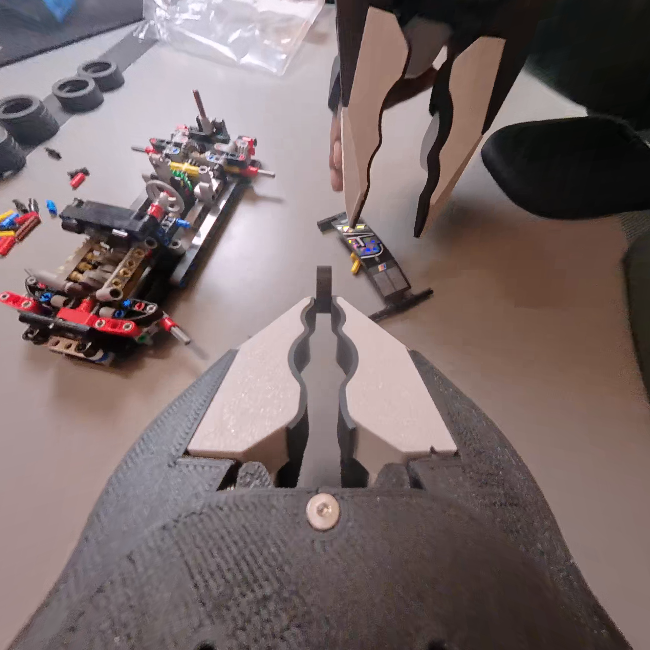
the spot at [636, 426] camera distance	17.5cm
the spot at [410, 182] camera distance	27.0cm
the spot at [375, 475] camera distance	7.4cm
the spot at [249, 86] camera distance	33.5cm
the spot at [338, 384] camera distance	17.9cm
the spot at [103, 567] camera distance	4.6cm
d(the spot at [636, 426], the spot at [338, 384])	19.3cm
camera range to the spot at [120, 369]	17.6cm
